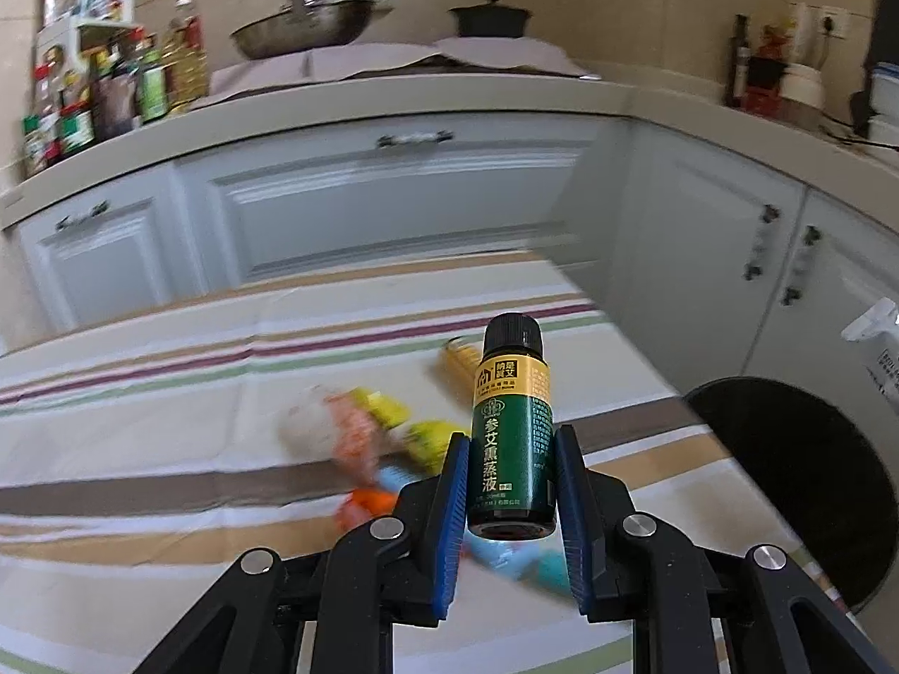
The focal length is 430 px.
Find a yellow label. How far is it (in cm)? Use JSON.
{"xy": [507, 375], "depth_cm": 12.4}
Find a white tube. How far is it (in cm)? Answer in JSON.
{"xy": [871, 343], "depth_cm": 16.3}
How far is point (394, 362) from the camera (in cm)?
30.6
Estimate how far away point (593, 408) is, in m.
0.276
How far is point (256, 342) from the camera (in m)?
0.312
